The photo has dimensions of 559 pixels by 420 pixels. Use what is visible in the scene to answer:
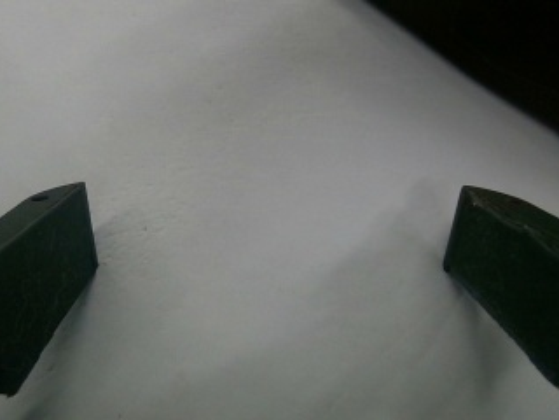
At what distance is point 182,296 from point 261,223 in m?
0.028

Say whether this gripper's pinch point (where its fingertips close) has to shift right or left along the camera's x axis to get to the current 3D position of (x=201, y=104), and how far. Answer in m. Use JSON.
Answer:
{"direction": "left", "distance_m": 0.020}

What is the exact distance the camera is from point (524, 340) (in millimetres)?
71

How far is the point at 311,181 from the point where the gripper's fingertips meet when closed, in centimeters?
1.4

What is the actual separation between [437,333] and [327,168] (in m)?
0.051

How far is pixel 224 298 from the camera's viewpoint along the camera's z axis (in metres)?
0.093

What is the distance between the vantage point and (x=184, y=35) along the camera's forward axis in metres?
0.127

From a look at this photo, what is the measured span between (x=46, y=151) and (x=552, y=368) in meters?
0.126

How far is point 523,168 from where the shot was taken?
119 mm

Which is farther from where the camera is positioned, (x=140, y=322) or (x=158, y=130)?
(x=158, y=130)

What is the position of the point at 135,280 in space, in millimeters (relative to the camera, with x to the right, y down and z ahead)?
(-36, 18, 92)

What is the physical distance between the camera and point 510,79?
5.29 inches

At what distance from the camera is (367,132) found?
0.119 meters

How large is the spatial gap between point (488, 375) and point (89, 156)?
0.118 m

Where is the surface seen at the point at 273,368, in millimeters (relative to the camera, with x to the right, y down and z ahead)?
(-2, 37, 88)

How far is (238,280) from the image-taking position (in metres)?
0.096

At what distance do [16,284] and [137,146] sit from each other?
0.058m

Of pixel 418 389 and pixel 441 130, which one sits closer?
pixel 418 389

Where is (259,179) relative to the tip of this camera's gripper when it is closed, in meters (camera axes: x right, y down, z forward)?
(-0.001, -0.004, 0.001)

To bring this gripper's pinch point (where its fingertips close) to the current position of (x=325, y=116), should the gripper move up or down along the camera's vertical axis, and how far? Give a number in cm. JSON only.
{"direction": "up", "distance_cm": 2.5}

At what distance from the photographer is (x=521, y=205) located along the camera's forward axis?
78 millimetres

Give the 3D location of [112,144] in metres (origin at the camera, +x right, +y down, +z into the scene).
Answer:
(-0.049, -0.019, 0.107)

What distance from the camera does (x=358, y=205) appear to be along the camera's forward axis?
0.108 metres

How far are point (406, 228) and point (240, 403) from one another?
62 mm
